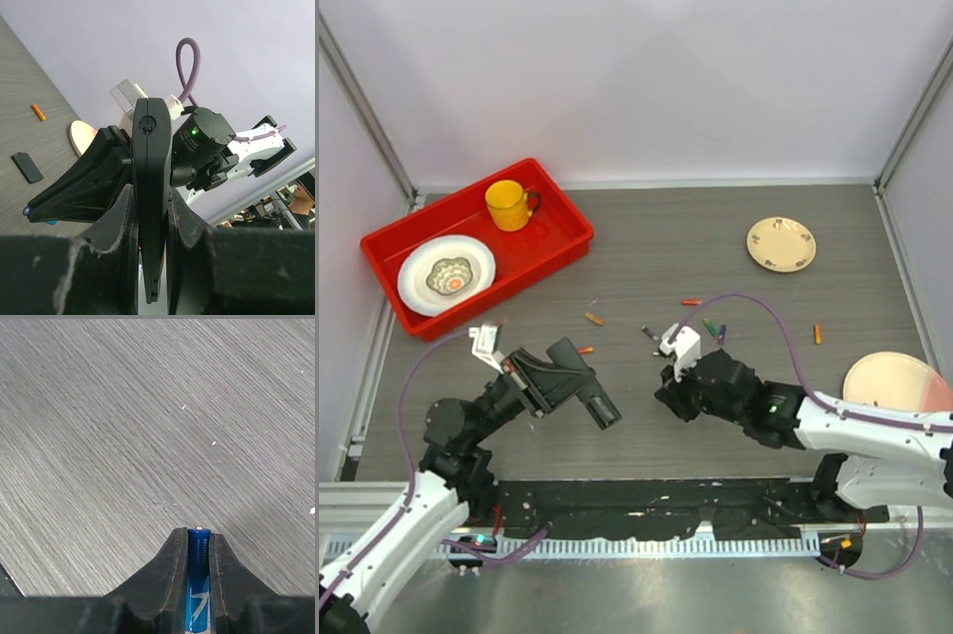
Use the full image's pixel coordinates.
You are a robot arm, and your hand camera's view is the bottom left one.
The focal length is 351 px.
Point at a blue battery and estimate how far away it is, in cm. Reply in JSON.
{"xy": [199, 583], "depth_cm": 14.0}
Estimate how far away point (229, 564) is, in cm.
10.4
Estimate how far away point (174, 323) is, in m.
0.26
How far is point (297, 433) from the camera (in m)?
0.23
